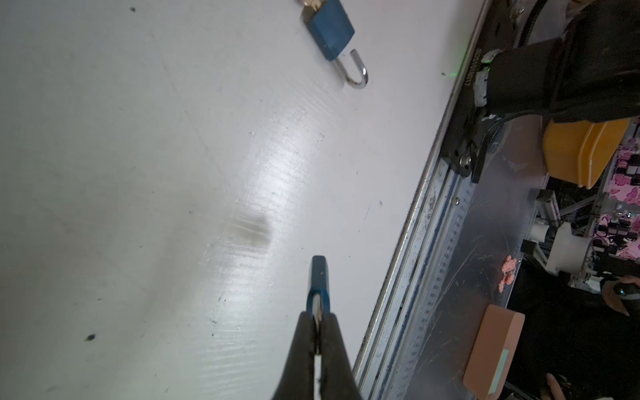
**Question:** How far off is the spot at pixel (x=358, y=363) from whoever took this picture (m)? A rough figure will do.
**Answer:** 0.24 meters

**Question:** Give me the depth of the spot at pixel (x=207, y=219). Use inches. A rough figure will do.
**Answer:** 5 inches

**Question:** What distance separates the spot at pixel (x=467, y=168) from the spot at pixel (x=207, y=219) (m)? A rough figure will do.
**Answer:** 0.29 meters

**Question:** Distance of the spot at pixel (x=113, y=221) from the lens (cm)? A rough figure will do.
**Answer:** 10 centimeters

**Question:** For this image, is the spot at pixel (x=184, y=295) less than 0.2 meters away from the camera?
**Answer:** yes

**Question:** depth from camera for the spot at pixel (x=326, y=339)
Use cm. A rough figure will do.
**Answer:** 8 centimeters

